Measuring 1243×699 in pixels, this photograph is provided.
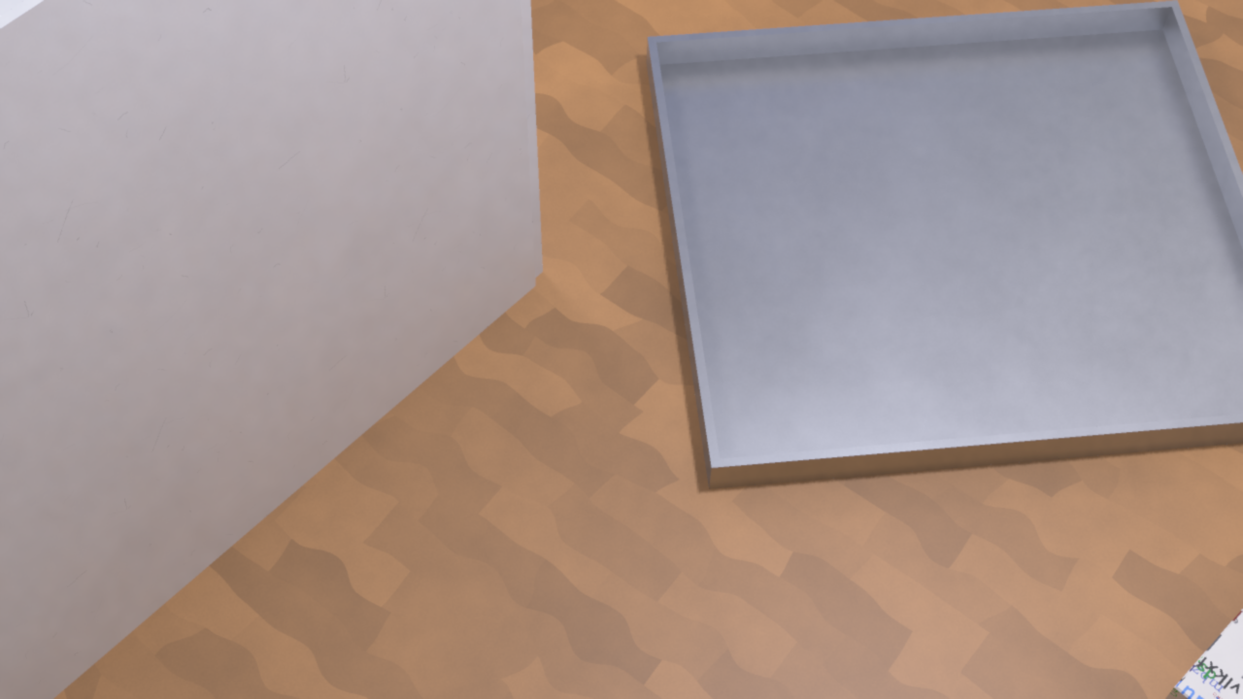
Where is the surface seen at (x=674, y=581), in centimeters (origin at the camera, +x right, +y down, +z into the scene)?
(2.4, 10.7, 79.1)

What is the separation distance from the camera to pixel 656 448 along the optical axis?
0.828 m

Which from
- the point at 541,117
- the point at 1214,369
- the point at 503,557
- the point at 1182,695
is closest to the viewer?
the point at 1182,695

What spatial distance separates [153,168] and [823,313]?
1.266ft

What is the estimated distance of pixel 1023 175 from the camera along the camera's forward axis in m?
0.917

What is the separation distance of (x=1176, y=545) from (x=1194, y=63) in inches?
11.25

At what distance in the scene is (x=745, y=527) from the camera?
806mm

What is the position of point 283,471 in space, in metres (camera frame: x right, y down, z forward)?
(-0.156, 0.056, 0.792)

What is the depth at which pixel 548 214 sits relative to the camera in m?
0.903

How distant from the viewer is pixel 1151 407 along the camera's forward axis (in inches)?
33.10

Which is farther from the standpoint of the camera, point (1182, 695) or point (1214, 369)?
point (1214, 369)

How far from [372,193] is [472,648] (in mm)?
212

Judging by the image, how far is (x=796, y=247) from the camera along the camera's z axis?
0.890 metres

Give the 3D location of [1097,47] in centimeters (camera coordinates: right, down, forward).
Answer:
(26.8, -17.0, 96.6)

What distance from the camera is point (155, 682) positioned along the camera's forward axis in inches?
29.99

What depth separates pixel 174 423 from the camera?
0.697 metres

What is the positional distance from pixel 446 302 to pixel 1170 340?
0.363 metres

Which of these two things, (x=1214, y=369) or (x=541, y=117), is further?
(x=541, y=117)

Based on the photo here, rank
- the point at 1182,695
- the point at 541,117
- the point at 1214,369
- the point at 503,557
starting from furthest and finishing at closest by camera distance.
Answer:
the point at 541,117 > the point at 1214,369 > the point at 503,557 > the point at 1182,695

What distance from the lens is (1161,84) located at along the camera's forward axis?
3.123ft

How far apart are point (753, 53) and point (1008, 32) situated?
0.475 ft

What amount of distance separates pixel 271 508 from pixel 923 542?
1.004 feet
